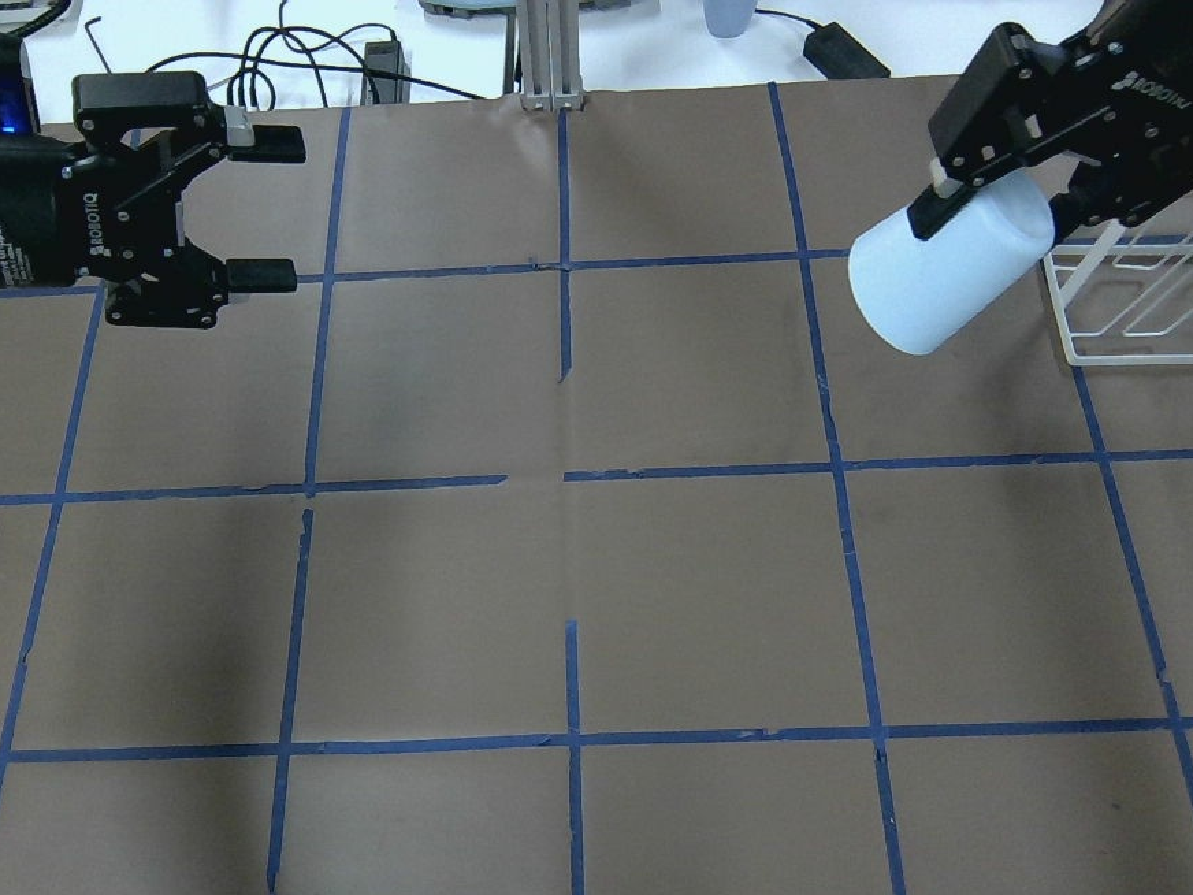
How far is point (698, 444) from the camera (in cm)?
89.0
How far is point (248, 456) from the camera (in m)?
0.913
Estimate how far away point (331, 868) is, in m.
0.752
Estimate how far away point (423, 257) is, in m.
0.995
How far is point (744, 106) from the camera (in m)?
1.055
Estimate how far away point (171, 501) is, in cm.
89.8
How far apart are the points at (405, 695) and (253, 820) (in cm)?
15.4
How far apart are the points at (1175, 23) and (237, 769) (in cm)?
77.2
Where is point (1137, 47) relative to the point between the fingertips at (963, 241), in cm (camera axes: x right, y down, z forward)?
1.6, -4.6, -12.2
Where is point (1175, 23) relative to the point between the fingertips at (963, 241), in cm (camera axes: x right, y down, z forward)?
2.3, -4.9, -13.5
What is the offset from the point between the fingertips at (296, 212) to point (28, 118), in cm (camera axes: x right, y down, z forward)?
-13.9, -4.6, -1.5
